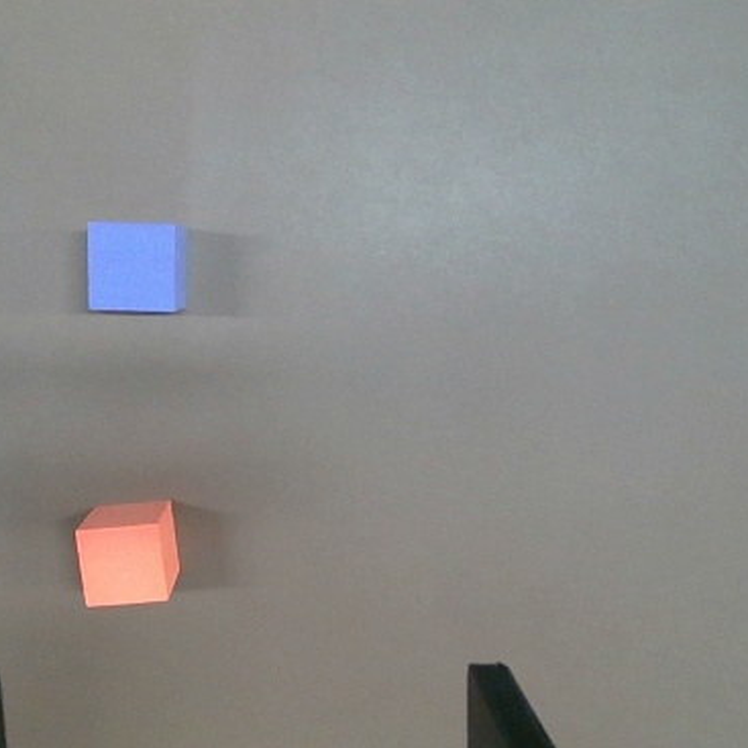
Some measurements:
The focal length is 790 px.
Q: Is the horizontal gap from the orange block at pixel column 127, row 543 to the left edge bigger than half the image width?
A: no
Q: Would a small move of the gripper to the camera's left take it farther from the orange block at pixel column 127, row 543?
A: no
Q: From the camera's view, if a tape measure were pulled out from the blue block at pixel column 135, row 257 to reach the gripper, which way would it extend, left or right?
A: right
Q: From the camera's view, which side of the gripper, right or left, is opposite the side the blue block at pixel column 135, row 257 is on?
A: right
